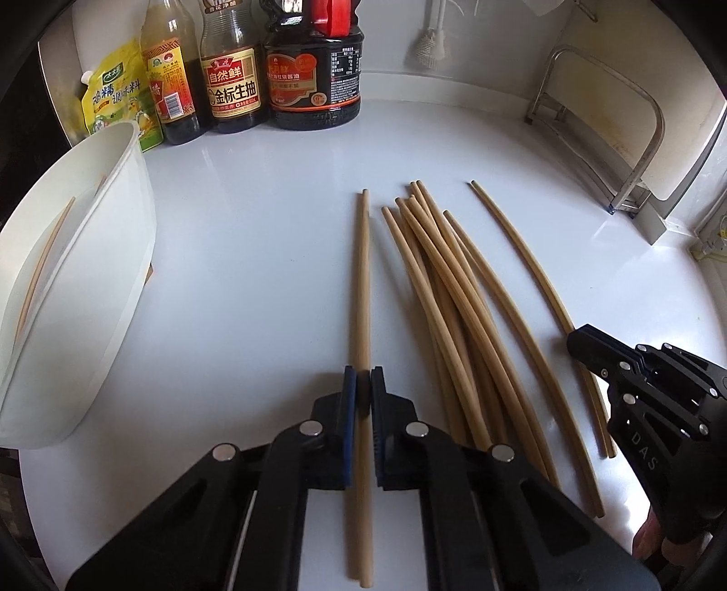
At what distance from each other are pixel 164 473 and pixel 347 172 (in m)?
0.241

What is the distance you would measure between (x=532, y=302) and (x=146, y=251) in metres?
0.253

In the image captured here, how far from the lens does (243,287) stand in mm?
151

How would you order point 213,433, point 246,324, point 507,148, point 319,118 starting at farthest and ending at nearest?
point 507,148, point 319,118, point 246,324, point 213,433

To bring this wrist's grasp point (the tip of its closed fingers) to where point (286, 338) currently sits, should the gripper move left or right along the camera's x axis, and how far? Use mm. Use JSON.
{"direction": "left", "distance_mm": 39}

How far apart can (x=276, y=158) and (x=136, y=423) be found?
230 millimetres

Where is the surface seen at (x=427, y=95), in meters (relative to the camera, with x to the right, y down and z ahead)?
(0.089, -0.288, 0.297)

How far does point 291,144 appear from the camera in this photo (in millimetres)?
228

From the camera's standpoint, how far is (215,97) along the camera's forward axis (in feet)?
0.658

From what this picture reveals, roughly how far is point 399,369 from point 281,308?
2.74 inches

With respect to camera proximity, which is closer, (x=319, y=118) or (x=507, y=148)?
(x=319, y=118)

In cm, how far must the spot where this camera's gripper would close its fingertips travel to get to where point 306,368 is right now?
2.8

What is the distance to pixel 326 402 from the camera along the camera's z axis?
3.74 inches

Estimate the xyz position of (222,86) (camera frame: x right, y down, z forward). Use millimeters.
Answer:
(-141, -220, 190)

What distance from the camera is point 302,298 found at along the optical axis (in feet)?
0.493

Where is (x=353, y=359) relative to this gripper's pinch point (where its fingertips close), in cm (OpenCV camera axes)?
(-0.5, -0.8, 0.5)

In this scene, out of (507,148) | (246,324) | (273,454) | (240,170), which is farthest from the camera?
(507,148)

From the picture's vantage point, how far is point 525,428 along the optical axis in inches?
4.34

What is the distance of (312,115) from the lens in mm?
226

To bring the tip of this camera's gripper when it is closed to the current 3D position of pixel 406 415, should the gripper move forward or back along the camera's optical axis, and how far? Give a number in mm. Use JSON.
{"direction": "back", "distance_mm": 45}

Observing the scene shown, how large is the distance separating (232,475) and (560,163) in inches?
16.95

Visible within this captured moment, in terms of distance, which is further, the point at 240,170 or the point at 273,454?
the point at 240,170

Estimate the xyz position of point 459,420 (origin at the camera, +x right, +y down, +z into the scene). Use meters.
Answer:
(0.045, 0.054, 0.117)

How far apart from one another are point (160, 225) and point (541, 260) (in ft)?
0.981

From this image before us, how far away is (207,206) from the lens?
0.184 m

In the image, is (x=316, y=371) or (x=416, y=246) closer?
(x=316, y=371)

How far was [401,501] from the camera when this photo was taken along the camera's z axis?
0.339 ft
